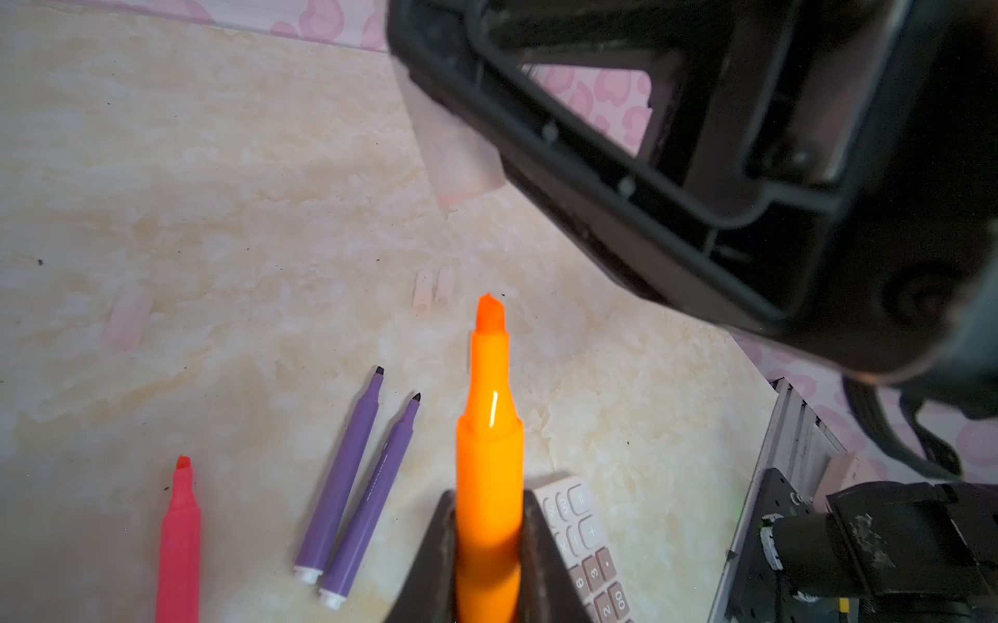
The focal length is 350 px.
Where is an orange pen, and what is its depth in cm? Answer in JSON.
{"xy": [497, 580], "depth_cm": 6.5}
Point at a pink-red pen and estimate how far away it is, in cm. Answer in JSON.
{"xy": [178, 591], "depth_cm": 16.1}
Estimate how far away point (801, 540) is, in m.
0.33
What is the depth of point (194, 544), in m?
0.17
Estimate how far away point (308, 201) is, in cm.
31.5
